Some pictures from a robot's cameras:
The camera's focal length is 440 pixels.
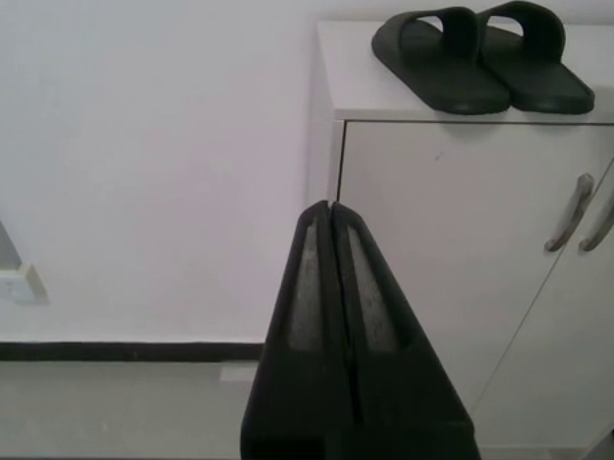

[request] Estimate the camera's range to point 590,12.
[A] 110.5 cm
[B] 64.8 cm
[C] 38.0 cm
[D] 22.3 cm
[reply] [B] 64.8 cm
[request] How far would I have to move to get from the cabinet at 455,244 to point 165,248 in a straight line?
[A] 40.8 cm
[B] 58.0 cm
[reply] [B] 58.0 cm
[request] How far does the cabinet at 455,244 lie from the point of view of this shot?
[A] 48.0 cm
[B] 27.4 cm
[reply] [A] 48.0 cm
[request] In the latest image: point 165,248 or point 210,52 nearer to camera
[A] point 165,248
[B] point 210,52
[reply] [B] point 210,52
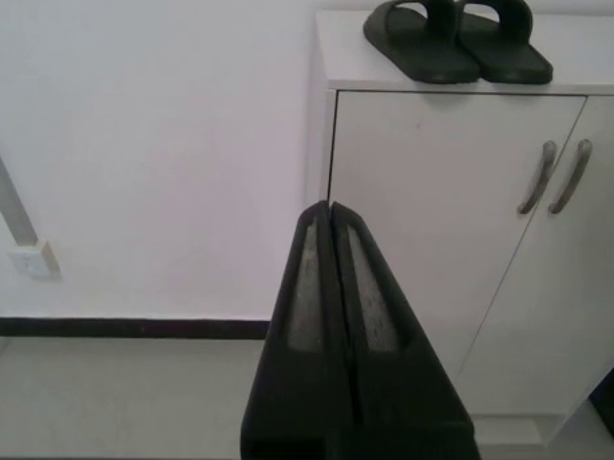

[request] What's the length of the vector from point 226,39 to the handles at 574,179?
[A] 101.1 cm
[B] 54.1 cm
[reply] [B] 54.1 cm
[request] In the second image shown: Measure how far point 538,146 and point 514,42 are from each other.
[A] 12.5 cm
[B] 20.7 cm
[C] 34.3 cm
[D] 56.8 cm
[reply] [A] 12.5 cm
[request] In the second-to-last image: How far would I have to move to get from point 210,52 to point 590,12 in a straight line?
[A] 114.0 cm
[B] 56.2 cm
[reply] [B] 56.2 cm
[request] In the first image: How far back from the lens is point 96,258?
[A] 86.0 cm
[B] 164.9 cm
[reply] [A] 86.0 cm
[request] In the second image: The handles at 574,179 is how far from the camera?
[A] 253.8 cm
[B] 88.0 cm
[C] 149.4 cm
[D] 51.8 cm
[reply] [D] 51.8 cm
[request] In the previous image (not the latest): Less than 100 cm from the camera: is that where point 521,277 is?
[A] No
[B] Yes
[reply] [B] Yes
